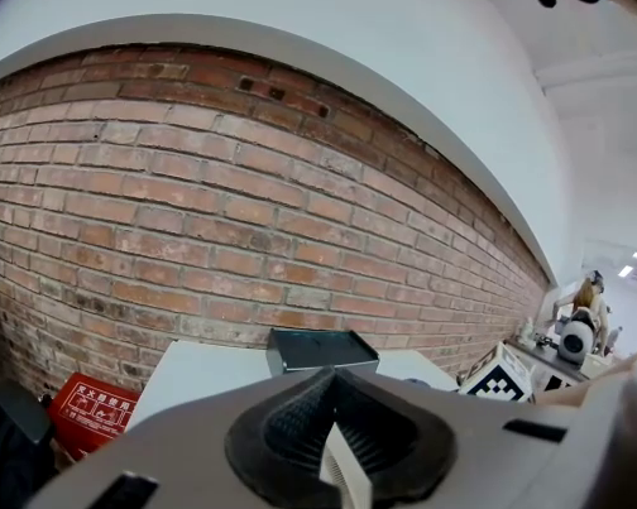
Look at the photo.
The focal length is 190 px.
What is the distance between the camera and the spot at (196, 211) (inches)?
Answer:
15.1
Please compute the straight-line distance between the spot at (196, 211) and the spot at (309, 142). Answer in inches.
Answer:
11.8
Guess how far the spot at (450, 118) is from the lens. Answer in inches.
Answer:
14.8
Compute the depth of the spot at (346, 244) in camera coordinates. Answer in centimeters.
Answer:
49.5
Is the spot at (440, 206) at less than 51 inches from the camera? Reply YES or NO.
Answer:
YES
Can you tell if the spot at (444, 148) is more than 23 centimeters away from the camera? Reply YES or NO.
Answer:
YES
